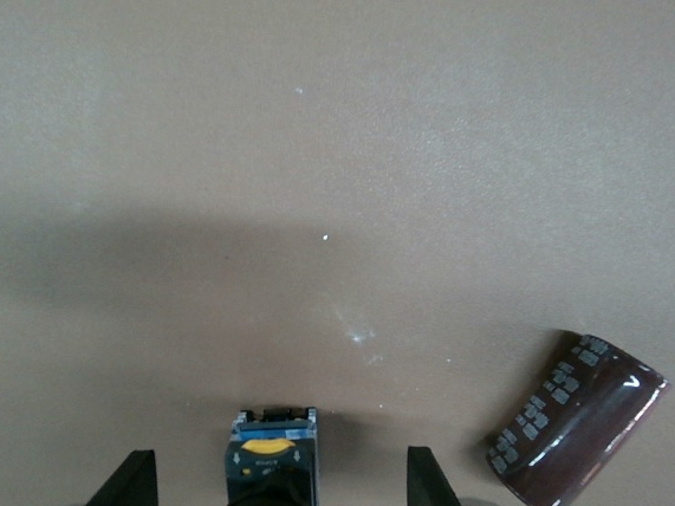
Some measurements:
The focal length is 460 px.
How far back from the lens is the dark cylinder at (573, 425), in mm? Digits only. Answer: 155
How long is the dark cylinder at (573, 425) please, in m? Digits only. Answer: 0.061
